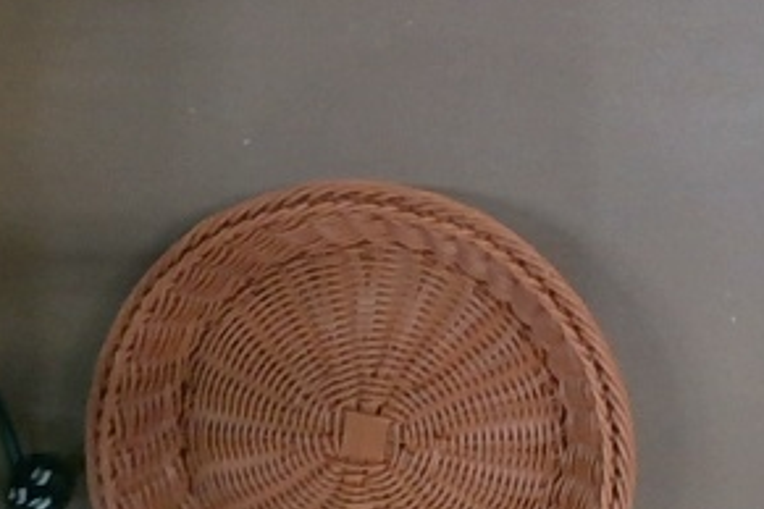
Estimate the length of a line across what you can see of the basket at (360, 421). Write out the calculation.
Physical size ≈ 28.9 cm
Opposite edges: (90, 452), (634, 452)
Size in the image = 634 - 90 = 544 px
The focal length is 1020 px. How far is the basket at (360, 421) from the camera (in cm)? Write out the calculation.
Distance from the camera = focal length × physical size / size in the image = 1020 × 28.9 / 544 = 54.2 cm
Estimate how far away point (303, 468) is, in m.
0.578
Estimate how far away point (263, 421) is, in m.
0.578
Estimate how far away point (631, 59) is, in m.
0.561
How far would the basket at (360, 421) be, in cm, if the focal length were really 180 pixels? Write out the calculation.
Distance from the camera = focal length × physical size / size in the image = 180 × 28.9 / 544 = 9.6 cm
